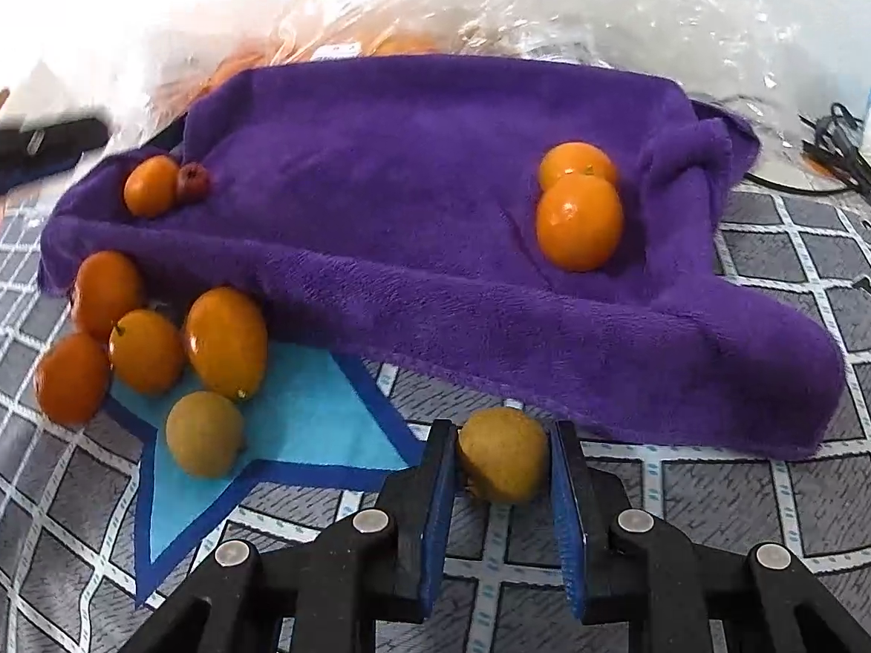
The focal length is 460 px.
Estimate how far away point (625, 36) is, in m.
0.282
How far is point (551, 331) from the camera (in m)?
0.119
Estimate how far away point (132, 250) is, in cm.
15.1
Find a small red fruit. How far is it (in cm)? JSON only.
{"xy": [192, 182], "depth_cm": 20.7}
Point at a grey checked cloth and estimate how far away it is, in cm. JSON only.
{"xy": [866, 519], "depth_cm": 10.1}
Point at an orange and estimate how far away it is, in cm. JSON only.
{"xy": [150, 185], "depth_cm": 19.8}
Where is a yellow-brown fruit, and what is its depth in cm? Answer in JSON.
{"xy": [500, 463], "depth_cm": 10.2}
